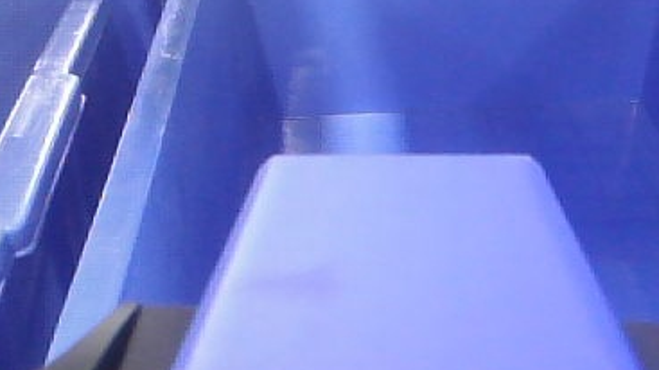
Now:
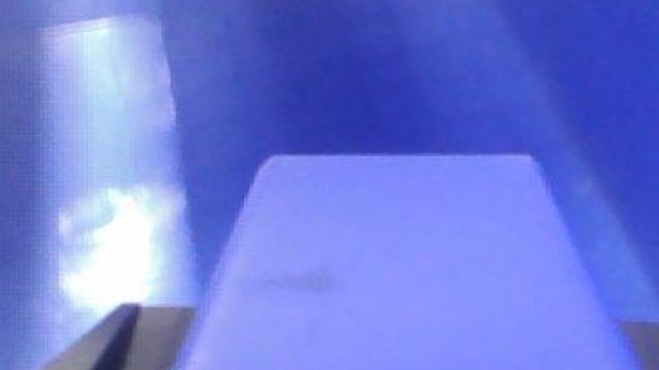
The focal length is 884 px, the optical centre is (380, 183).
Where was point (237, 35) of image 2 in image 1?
[459, 127]
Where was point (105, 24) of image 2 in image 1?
[366, 112]
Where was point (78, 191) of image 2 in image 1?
hidden
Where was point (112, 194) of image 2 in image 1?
hidden
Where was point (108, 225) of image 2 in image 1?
hidden
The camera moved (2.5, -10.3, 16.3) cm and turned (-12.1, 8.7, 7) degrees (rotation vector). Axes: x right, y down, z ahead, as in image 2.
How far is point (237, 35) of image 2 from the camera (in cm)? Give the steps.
Same point in image 1: (459, 127)
Lens distortion: small
Without the rotation = (459, 127) rotated by (12.1, -8.7, -7) degrees = (305, -67)
Shift in y = -67 - 35 = -102 px
Pixels from centre = -67 - 183 = -250 px
Depth = (focal length * move down - pixels from centre * move ahead) / shift = (884 * (-10.3) - (-250) * 16.3) / (-102) = (-9105.2 - (-4075)) / (-102) = -5030.2 / (-102) = 49.3 cm
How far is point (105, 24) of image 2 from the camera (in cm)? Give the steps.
Same point in image 1: (366, 112)
Lens distortion: small
Without the rotation = (366, 112) rotated by (12.1, -8.7, -7) degrees = (206, -74)
Shift in x = 206 - 105 = 101 px
Pixels from centre = 206 - 380 = -174 px
Depth = (focal length * move right - pixels from centre * move ahead) / shift = (884 * 2.5 - (-174) * 16.3) / 101 = (2210 - (-2836.2)) / 101 = 5046.2 / 101 = 50.0 cm
